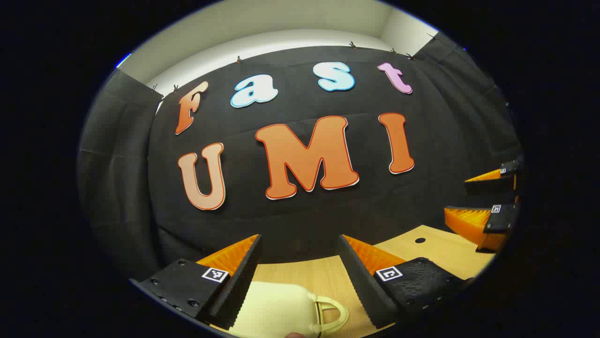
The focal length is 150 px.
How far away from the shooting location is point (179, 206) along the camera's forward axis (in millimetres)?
639

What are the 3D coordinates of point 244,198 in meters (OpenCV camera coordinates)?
(-0.251, 0.138, 0.655)

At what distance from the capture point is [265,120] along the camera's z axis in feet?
2.174

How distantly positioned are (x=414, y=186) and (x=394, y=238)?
1.156 ft

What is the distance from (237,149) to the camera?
656 millimetres

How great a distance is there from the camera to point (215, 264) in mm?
75

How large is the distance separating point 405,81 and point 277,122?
36.47 inches

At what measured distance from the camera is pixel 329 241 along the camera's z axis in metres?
0.671

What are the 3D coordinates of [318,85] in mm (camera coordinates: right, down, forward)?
(104, -528, 676)

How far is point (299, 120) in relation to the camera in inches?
26.25

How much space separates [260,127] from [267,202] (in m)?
0.394

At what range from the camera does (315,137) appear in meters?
0.661

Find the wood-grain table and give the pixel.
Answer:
(436, 251)

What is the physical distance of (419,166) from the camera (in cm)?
66.6

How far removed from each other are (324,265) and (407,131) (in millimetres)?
929
